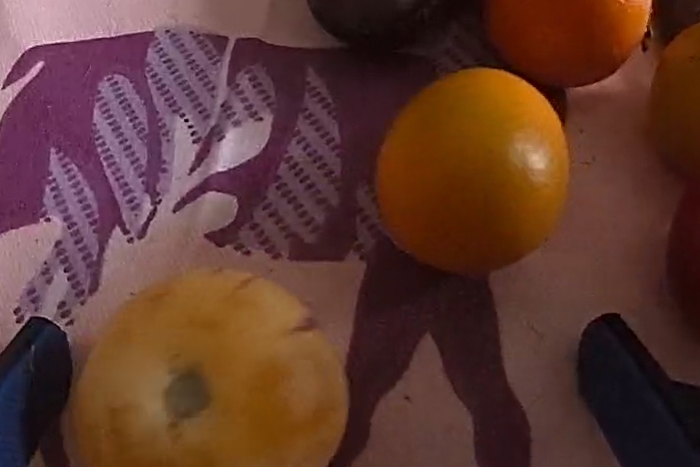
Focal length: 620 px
Operator: Is a finger opening of 14 mm wide enough for the orange at pixel 470,178? Return a boolean.
Robot: false
Operator: Someone wants to drag the orange at pixel 470,178 to the large pale yellow-orange fruit at pixel 208,396. Do they drag it right or left in the picture?
Robot: left
Operator: quick one: in the image, would the large pale yellow-orange fruit at pixel 208,396 go down or up to get to the orange at pixel 470,178?
Robot: up
